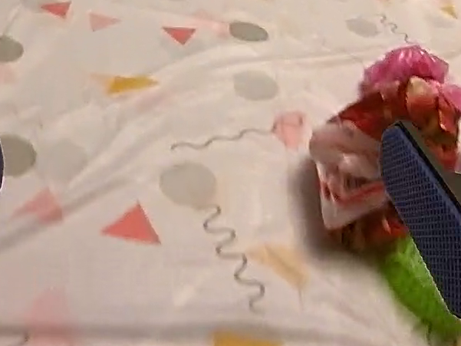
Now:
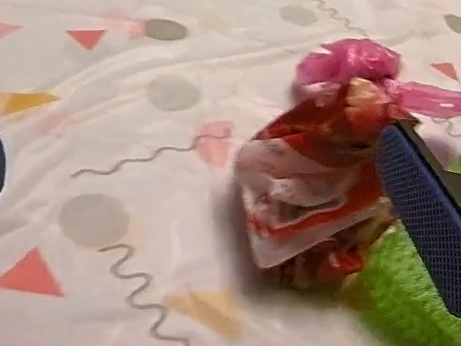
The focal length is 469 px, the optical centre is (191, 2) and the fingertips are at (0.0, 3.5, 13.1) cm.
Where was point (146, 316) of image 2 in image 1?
[229, 264]
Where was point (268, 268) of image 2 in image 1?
[333, 229]
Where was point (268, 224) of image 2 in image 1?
[336, 192]
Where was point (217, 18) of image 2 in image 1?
[292, 25]
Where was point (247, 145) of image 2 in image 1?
[320, 128]
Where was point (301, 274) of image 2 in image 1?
[359, 236]
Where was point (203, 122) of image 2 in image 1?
[281, 111]
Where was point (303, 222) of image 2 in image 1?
[364, 192]
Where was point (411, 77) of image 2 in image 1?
[457, 82]
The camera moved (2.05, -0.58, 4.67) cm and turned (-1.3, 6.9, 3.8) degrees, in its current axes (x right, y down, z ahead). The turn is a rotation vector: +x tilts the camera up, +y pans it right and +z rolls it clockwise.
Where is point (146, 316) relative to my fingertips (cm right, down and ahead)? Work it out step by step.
Match in image 1: (229, 264)
Lens distortion: too large to triangulate
Depth: about 15.6 cm
Right of the camera: about -1.8 cm
Down from the camera: about 12.6 cm
From the fingertips = (right, down, depth) - fingertips = (-1.8, 12.6, 15.6) - (0.0, 3.5, 13.1) = (-1.8, 9.1, 2.5) cm
Would closing now pinch that exact spot? no
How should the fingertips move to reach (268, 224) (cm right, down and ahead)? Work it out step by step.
Match in image 1: (336, 192)
Lens distortion: noticeable, but triangulation still works here
Without the rotation = (336, 192) rotated by (1.3, -6.9, -3.8) degrees = (286, 166)
Parallax in y = 166 - 224 = -58 px
Pixels from centre = 166 - 2 = 164 px
Depth = (focal length * move down - pixels from centre * move ahead) / parallax = (469 * (-0.58) - 164 * 4.67) / (-58) = (-272.02 - 765.88) / (-58) = -1037.9 / (-58) = 17.9 cm
Right of the camera: about 3.2 cm
Down from the camera: about 9.3 cm
From the fingertips = (right, down, depth) - fingertips = (3.2, 9.3, 17.9) - (0.0, 3.5, 13.1) = (3.2, 5.8, 4.8) cm
Would closing now pinch that exact spot? no
